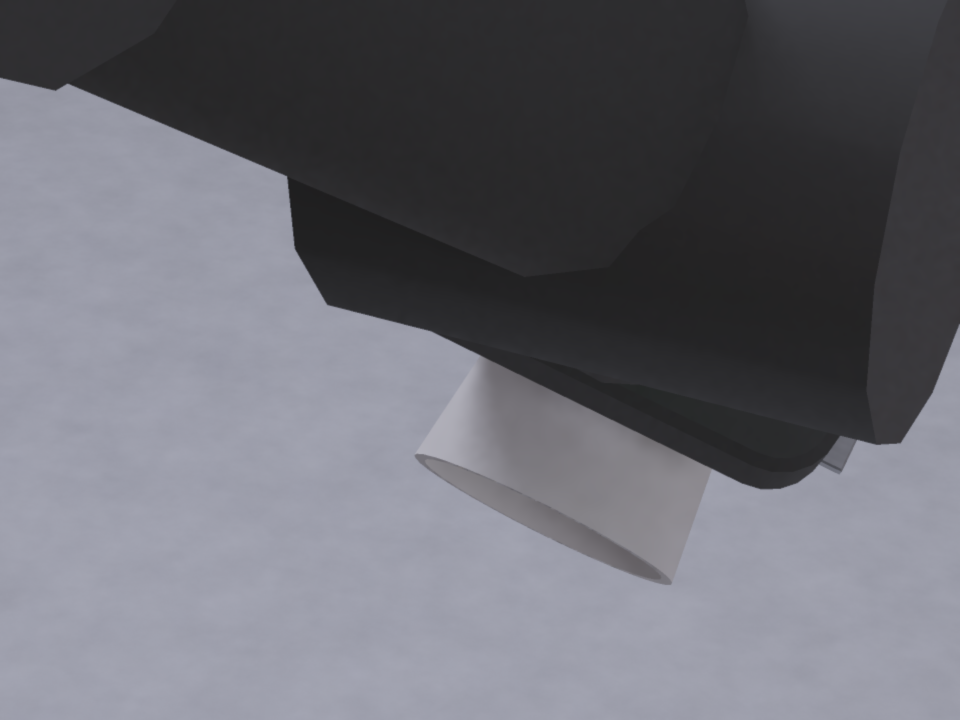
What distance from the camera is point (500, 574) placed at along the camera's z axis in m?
2.020

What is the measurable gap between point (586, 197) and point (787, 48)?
37 millimetres

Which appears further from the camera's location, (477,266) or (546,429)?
(546,429)

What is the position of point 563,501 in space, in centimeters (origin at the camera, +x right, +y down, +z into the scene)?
(2.0, 3.4, 60.7)

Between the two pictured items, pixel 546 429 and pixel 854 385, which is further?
pixel 546 429

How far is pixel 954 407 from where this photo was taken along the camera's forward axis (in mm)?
2321

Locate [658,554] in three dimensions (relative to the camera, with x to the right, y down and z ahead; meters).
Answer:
(0.044, 0.047, 0.621)

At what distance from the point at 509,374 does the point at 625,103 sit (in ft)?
0.881

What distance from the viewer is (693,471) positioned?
0.627m

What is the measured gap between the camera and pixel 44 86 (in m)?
0.263

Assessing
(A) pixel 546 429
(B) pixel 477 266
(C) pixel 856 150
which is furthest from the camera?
(A) pixel 546 429

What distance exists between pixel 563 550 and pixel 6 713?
48.3 centimetres

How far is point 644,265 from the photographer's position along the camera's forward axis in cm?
38.6

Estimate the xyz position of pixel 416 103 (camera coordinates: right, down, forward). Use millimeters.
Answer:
(-8, -34, 334)

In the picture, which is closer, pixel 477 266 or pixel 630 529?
pixel 477 266

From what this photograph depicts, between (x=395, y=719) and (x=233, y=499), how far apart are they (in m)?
0.332

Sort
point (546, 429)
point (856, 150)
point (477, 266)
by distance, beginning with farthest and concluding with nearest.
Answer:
point (546, 429) → point (477, 266) → point (856, 150)

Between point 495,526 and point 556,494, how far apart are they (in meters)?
1.482

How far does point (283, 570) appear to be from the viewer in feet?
6.583

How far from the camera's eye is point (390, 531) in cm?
206.9

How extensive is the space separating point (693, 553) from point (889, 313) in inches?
66.65

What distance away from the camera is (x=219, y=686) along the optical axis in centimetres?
186.0

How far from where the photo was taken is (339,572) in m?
2.009
